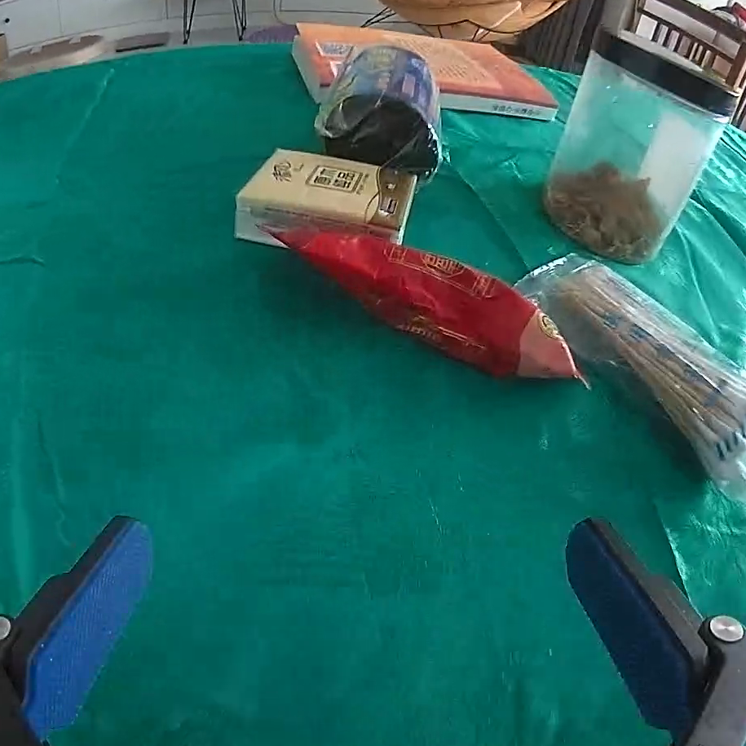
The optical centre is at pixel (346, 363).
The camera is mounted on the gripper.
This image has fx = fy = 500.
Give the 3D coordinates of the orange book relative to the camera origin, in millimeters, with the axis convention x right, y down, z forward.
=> (94, -243, 349)
